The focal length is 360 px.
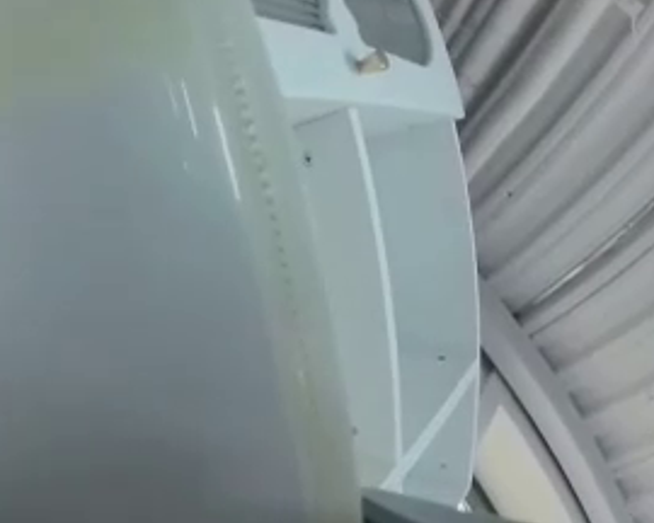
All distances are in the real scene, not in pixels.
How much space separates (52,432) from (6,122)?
0.059 meters

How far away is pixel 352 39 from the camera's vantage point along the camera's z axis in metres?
0.316

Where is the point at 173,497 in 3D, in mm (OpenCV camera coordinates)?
(-26, 46, 57)

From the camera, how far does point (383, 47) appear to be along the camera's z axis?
0.381m

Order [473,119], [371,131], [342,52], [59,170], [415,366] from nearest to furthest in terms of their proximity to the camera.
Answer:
[59,170] < [342,52] < [371,131] < [415,366] < [473,119]

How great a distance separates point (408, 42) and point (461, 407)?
1.883 ft

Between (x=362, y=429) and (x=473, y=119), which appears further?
(x=473, y=119)

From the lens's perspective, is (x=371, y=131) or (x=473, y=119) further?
(x=473, y=119)

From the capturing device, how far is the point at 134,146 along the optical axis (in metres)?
0.060

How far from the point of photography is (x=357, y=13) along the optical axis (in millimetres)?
347

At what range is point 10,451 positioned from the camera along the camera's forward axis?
1.63 inches

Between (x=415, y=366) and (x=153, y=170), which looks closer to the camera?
(x=153, y=170)

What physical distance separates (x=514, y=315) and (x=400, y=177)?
1.227 meters

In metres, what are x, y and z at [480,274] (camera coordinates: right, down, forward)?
(0.650, 0.047, 1.627)

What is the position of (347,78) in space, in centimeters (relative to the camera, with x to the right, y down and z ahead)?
(2.4, -14.8, 30.2)

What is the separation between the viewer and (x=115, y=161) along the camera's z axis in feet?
0.190

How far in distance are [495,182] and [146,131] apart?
5.338ft

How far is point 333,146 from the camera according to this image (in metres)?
0.346

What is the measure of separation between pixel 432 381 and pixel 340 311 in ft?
0.912

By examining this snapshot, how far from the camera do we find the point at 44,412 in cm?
4.6

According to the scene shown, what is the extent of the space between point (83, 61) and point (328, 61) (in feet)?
0.841

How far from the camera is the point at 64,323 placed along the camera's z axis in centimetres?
5.0

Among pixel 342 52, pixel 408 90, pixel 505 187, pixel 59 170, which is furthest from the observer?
pixel 505 187
